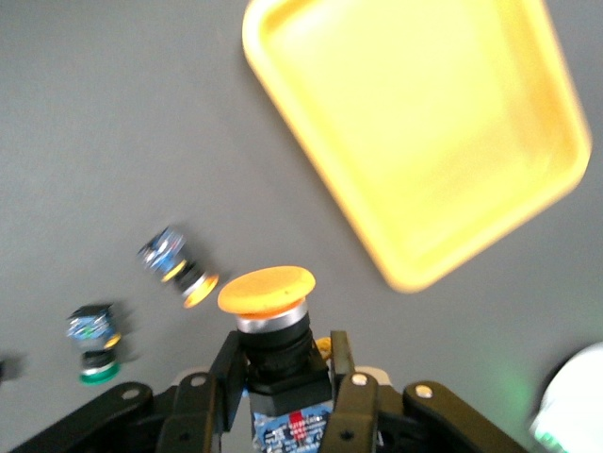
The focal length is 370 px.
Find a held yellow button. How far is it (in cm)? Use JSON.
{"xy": [268, 292], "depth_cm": 14.1}
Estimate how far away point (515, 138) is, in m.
0.412
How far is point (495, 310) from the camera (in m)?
0.475
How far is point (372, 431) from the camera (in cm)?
8.6
